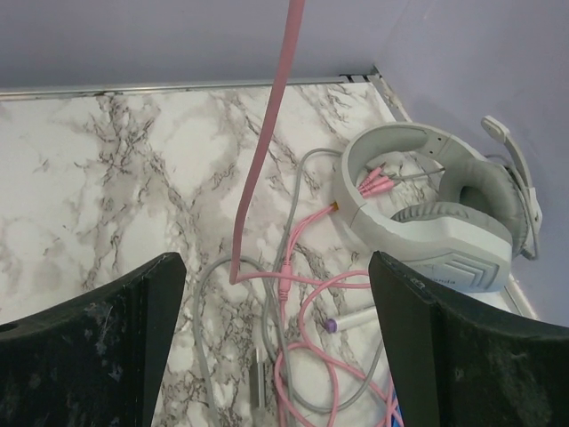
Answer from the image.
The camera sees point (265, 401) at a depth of 27.9 cm.
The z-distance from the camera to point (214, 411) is 26.7 cm.
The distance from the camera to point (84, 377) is 7.9 cm.
